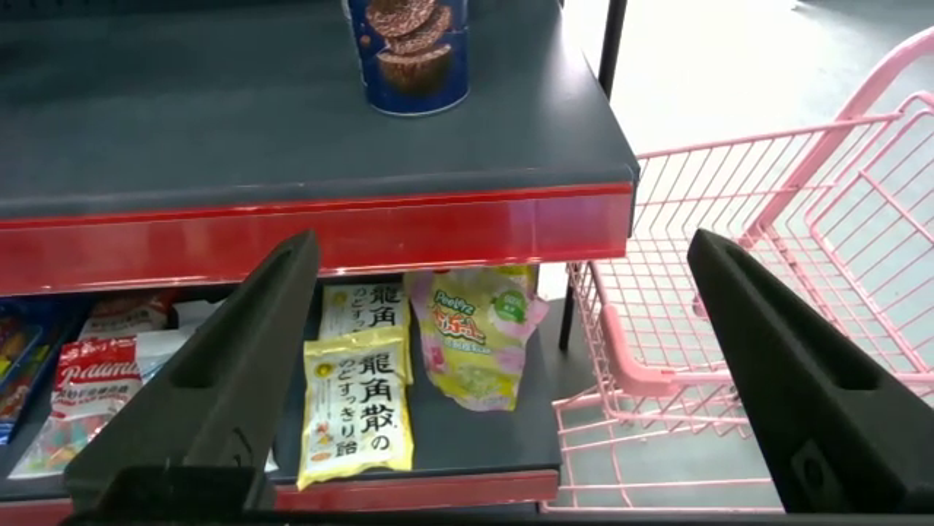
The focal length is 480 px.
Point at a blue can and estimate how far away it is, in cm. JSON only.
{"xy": [410, 31], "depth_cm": 24.4}
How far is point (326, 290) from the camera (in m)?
0.670
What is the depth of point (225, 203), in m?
0.232
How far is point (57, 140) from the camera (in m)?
0.287
